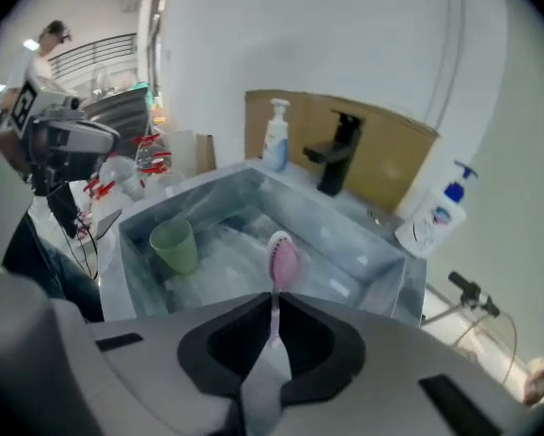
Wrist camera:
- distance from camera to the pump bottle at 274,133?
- Approximately 309 millimeters
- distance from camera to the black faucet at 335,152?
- Approximately 188 millimeters
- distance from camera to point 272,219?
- Approximately 430 millimeters
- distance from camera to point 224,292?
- Approximately 259 millimeters
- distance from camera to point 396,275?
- Approximately 192 millimeters
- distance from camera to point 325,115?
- Approximately 311 millimeters
